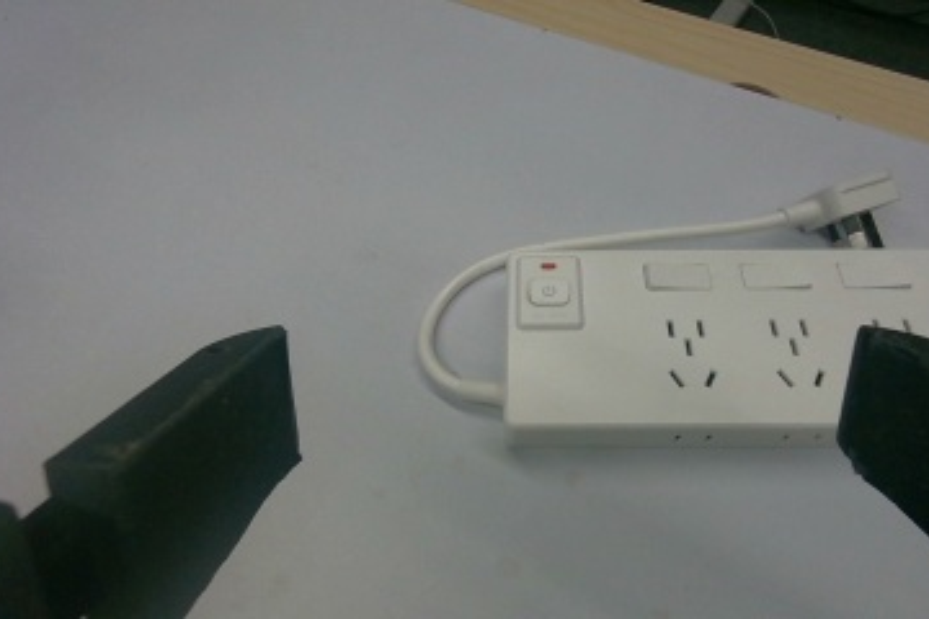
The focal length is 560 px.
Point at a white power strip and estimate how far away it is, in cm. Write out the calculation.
Position in the image: (679, 349)
Endpoints: (766, 251), (766, 444)
Size in pixels = 444 - 251 = 193 px
Actual size ≈ 8.8 cm
Distance = focal length · actual size / size in pixels = 560 · 8.8 / 193 = 25.5 cm
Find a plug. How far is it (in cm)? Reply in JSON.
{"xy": [834, 212], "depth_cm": 26.5}
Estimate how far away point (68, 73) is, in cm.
38.4
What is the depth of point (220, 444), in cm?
7.1
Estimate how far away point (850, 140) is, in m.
0.32
